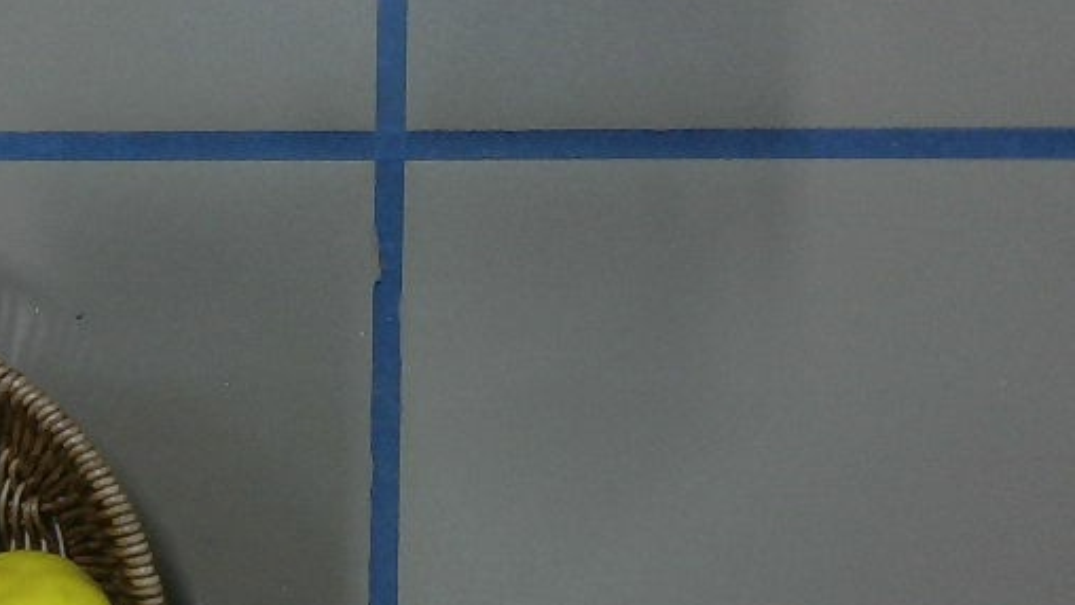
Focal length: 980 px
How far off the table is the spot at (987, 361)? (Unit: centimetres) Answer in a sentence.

Its height is 0.0 cm.

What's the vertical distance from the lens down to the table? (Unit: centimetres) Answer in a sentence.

It's 33.3 cm up.

